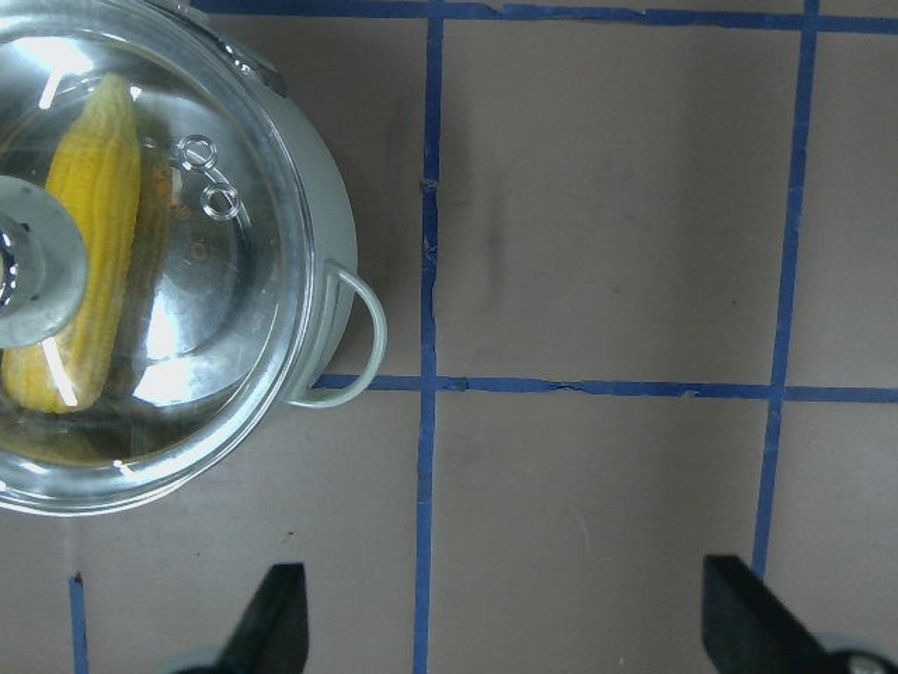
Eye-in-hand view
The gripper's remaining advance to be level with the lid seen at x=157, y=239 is 0.232 m.
